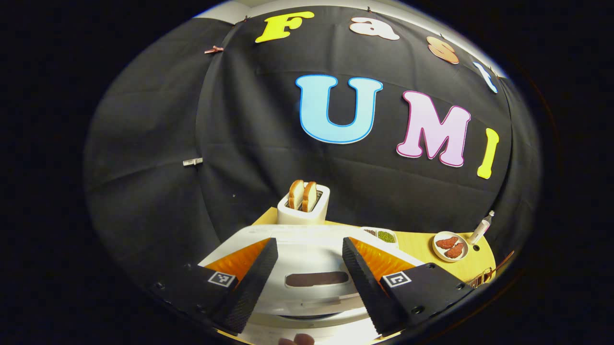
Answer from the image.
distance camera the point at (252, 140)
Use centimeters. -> 60.7 centimeters
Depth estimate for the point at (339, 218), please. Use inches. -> 26.2 inches
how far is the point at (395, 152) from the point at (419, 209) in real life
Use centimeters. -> 31.0 centimeters
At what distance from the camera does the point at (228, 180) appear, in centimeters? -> 70.0 centimeters
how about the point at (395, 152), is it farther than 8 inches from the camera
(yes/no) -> Yes
